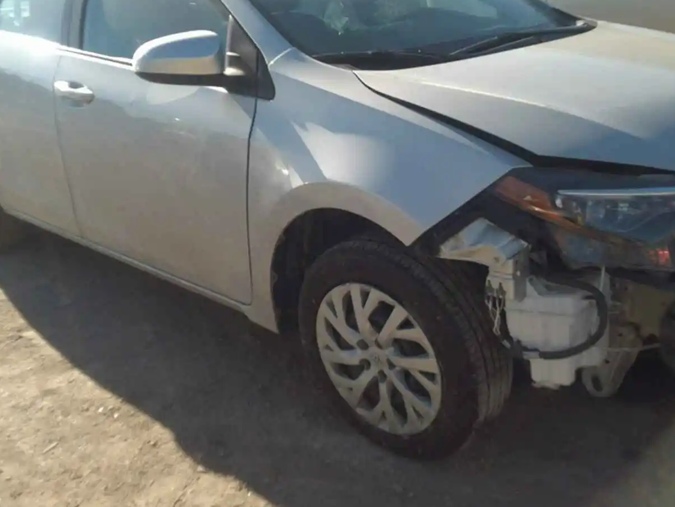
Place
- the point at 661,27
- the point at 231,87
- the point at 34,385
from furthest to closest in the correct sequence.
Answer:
the point at 661,27 > the point at 34,385 > the point at 231,87

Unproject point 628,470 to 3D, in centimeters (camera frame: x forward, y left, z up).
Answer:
(257, -87, -65)

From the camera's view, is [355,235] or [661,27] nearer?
[355,235]

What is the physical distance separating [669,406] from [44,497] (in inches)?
79.4

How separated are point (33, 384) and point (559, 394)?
1.96 metres

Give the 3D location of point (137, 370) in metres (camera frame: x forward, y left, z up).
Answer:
(3.41, 0.77, -0.45)

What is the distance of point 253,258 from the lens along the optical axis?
9.39ft

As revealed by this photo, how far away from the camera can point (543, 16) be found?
3.49m

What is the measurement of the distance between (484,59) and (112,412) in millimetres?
1794

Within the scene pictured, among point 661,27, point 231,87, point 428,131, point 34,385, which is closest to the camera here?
point 428,131

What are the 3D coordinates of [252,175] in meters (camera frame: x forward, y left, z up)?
(2.74, 0.27, 0.25)

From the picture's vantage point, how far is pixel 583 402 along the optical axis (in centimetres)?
292

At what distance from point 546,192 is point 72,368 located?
2.13 meters

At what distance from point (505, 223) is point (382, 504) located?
36.1 inches

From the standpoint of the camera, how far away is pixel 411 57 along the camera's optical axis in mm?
2753

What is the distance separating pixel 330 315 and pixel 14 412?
1307mm

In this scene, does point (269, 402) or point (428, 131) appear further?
point (269, 402)

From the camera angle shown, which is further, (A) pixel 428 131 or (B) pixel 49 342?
(B) pixel 49 342

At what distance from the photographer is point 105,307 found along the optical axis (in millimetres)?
3957

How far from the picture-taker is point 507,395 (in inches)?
99.4

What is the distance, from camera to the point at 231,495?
266 centimetres

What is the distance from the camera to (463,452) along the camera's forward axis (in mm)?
2699

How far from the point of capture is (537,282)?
2.25 metres
